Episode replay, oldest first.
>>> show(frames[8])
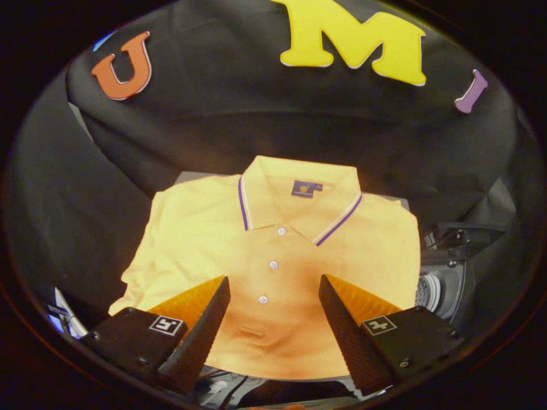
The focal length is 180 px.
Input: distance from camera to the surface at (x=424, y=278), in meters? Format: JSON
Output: {"value_m": 0.399}
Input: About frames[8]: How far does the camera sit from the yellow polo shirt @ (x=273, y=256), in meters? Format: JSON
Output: {"value_m": 0.175}
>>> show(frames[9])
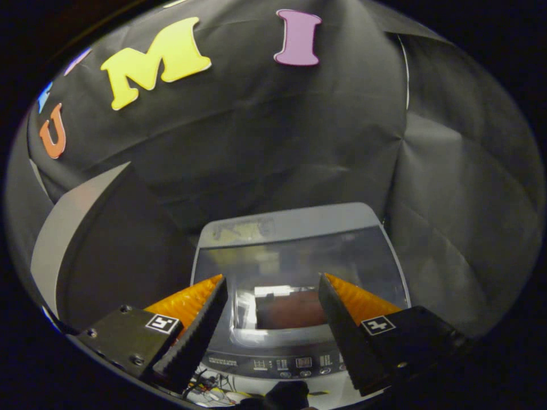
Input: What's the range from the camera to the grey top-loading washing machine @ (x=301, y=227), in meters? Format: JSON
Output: {"value_m": 0.310}
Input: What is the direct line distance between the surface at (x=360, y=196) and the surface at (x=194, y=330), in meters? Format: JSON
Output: {"value_m": 0.789}
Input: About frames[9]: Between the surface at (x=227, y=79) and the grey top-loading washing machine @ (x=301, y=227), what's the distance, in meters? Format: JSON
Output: {"value_m": 0.505}
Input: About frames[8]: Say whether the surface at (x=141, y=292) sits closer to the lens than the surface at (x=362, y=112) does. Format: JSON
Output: {"value": true}
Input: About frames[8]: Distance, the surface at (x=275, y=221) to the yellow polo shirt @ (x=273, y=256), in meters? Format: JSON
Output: {"value_m": 0.044}
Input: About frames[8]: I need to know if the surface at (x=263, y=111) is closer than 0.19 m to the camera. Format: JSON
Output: {"value": false}
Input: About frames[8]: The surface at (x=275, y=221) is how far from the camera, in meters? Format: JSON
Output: {"value_m": 0.195}
